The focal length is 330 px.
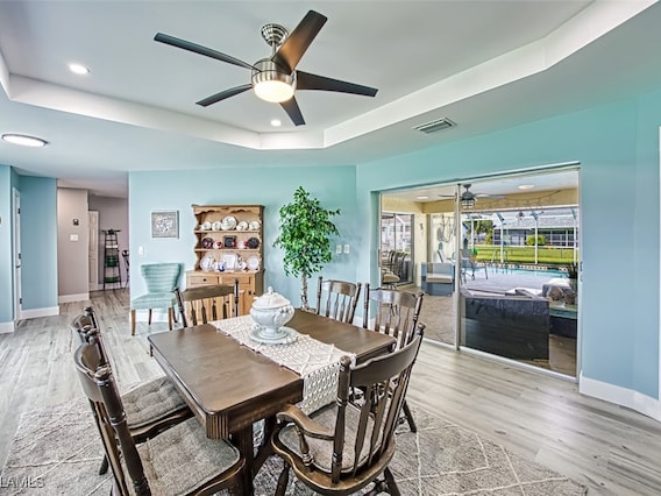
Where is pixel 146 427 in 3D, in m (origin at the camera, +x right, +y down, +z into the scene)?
(-0.92, 0.89, 1.64)

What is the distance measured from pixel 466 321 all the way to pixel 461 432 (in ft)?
6.17

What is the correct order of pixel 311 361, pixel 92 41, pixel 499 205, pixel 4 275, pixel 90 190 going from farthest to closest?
pixel 90 190 → pixel 4 275 → pixel 499 205 → pixel 92 41 → pixel 311 361

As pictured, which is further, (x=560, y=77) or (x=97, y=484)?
(x=560, y=77)

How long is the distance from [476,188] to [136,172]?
16.9ft

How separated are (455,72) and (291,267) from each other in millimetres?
3348

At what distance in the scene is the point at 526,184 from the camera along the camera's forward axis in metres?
3.47

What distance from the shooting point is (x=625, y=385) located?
2.63 metres

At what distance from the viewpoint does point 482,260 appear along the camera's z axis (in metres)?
3.93

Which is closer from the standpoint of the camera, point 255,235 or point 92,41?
point 92,41

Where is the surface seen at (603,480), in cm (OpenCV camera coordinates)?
(159, 135, 187)

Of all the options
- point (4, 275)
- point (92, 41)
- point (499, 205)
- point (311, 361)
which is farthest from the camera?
point (4, 275)

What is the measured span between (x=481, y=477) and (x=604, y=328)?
5.97ft

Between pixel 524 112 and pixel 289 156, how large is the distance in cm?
278

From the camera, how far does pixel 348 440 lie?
1501mm

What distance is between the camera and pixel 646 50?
6.32 ft

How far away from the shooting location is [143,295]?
5.05 metres

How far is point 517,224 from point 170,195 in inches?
201

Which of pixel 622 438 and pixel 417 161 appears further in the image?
pixel 417 161

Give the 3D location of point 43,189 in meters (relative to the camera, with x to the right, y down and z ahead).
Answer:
(-4.96, -1.02, 5.73)

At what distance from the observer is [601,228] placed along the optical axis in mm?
2753

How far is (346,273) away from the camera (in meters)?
5.05

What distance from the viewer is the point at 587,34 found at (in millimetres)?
1865
